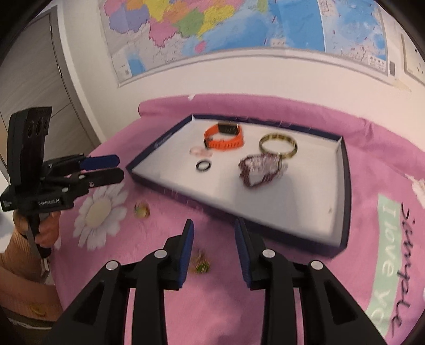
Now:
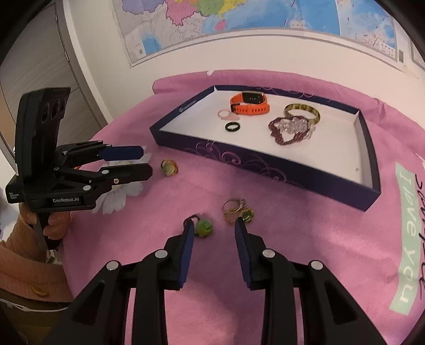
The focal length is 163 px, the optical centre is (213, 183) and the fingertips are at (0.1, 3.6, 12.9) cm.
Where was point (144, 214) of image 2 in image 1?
[120, 254]
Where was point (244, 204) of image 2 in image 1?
[203, 255]
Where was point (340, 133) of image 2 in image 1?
[318, 166]
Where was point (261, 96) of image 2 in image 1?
[236, 128]
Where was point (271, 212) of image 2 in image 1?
[228, 262]
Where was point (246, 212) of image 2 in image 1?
[202, 263]
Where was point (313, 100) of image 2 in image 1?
[292, 129]
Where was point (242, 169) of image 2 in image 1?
[205, 217]
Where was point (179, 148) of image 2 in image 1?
[152, 188]
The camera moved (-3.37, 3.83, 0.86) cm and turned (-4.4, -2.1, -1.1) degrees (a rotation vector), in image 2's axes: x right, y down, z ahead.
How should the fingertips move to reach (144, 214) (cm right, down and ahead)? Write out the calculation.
Same point in image 1: (120, 254)
Lens distortion: too large to triangulate
Depth by eye ≈ 16.5 cm
Right of the camera ≈ -7.6 cm
Down from the camera ≈ 3.4 cm
From the fingertips = (right, down, depth) - fingertips = (-7.6, 3.4, 16.5) - (0.1, 3.6, 12.9) = (-7.7, -0.2, 3.6) cm
Between the fingers? no
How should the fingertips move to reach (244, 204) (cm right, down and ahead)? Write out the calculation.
Same point in image 1: (203, 255)
Lens distortion: small
Corrected for the turn = (203, 255) rotated by (4.4, 2.1, 1.1) degrees = (208, 240)
Disparity in x = 208 - 244 = -36 px
Pixels from centre = 208 - 213 = -5 px
Depth = (focal length × move right - pixels from centre × move ahead) / disparity = (163 × (-3.37) - (-5) × 0.86) / (-36) = (-549.31 - (-4.3)) / (-36) = -545.01 / (-36) = 15.1 cm
Right of the camera = (x - centre x) × depth / focal length = (244 - 213) × 15.1 / 163 = 2.9 cm
Down from the camera = (y - centre y) × depth / focal length = (204 - 183) × 15.1 / 163 = 1.9 cm
From the fingertips = (right, down, depth) - fingertips = (2.9, 1.9, 15.1) - (0.1, 3.6, 12.9) = (2.8, -1.7, 2.2) cm
Between the fingers? no
